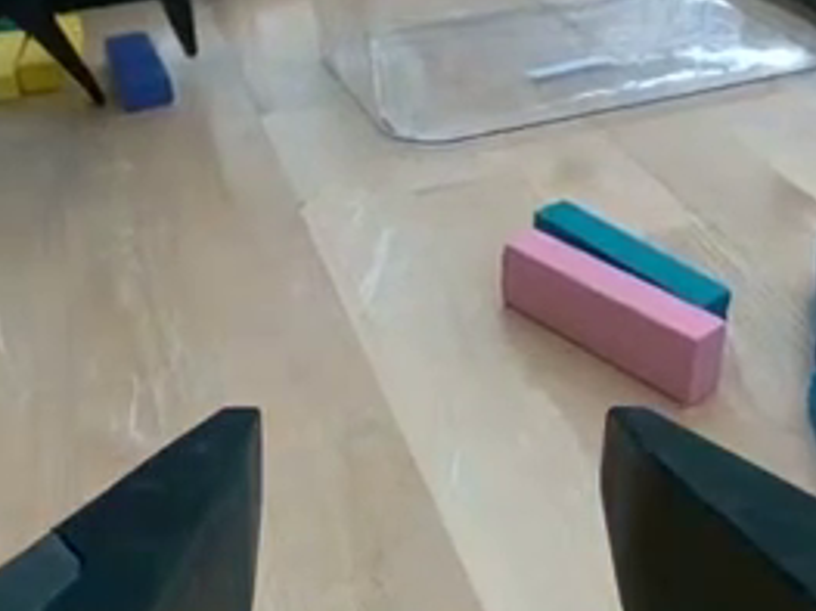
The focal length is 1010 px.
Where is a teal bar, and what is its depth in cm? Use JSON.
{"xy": [563, 218], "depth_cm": 33.7}
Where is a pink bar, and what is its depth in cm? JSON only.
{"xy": [637, 327], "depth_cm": 29.7}
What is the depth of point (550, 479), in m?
0.273
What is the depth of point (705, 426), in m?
0.286
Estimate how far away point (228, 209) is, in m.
0.411
